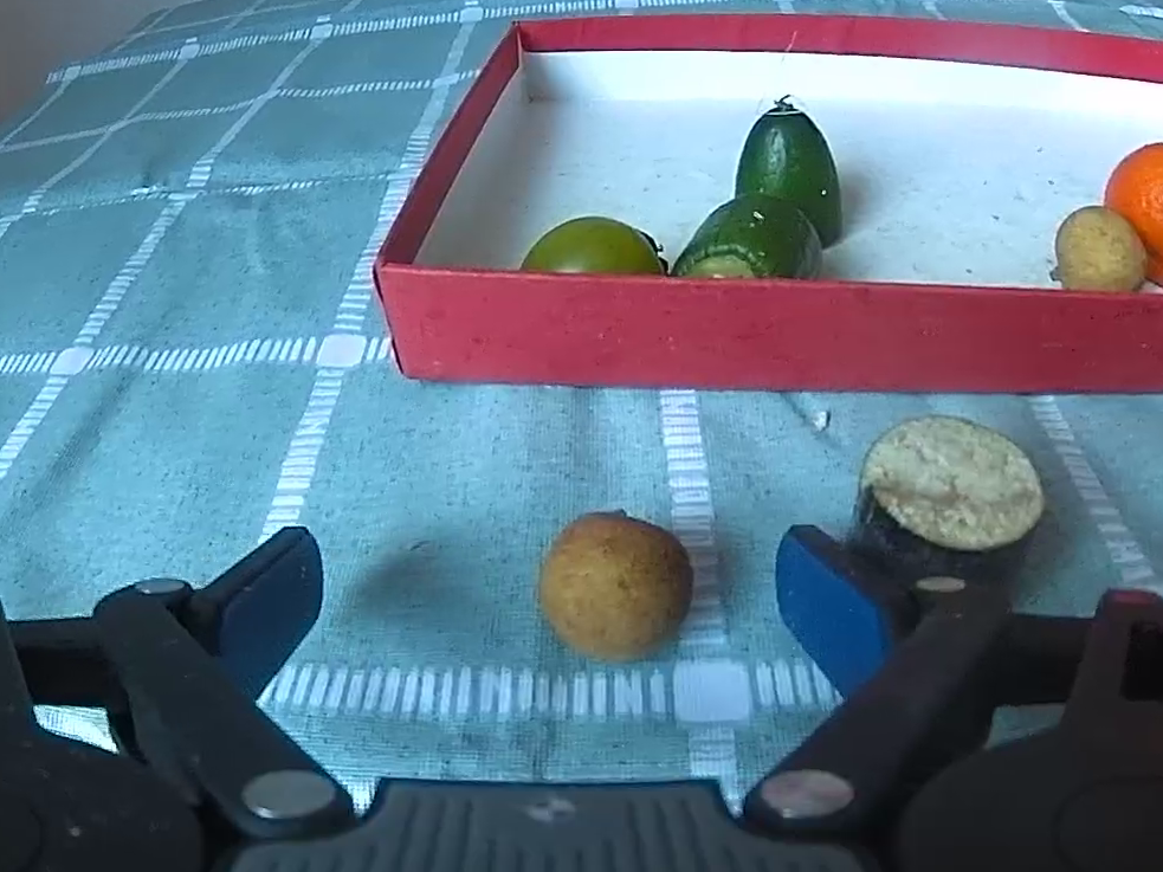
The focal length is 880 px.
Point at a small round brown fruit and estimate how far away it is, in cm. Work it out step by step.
Pixel: (618, 579)
Opposite edges: (543, 559), (683, 615)
Apparent size = sqrt((683 - 543)^2 + (615 - 559)^2) = 151 px
True size: about 2.6 cm
Depth = focal length * true size / apparent size = 880 * 2.6 / 151 = 15.2 cm
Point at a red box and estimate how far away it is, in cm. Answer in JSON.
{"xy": [611, 114], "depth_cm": 33.5}
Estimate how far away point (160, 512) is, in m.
0.188
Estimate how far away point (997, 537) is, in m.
0.124
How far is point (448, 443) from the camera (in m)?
0.201
